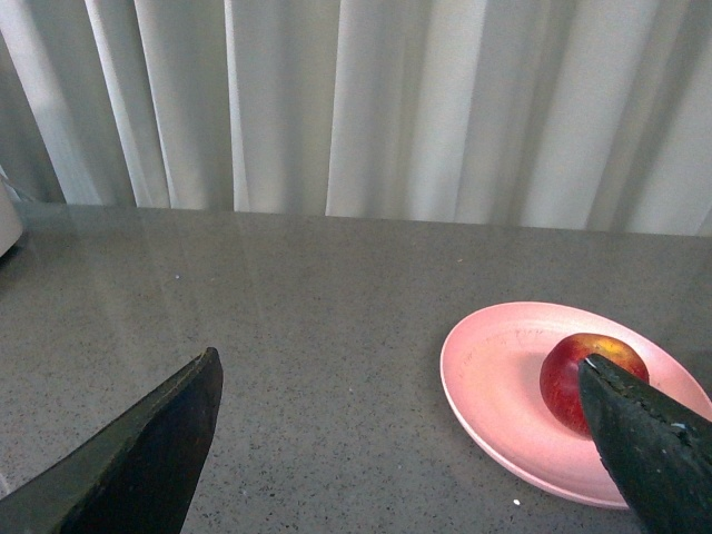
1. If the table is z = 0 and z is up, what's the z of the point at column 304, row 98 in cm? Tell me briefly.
Its height is 18.8 centimetres.
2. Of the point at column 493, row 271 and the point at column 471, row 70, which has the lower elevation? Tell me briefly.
The point at column 493, row 271 is lower.
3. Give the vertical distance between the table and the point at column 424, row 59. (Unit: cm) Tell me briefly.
Its height is 24.3 centimetres.
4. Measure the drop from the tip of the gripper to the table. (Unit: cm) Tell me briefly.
The drop is 24.0 centimetres.
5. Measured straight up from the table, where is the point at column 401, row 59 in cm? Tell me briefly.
Its height is 24.2 centimetres.
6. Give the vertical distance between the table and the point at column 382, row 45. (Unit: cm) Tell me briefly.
Its height is 26.0 centimetres.
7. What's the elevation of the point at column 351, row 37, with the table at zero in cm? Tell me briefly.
Its height is 27.0 centimetres.
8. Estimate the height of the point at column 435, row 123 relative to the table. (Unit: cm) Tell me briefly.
It's 16.0 centimetres up.
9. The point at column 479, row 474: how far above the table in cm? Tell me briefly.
It's 0.0 centimetres up.
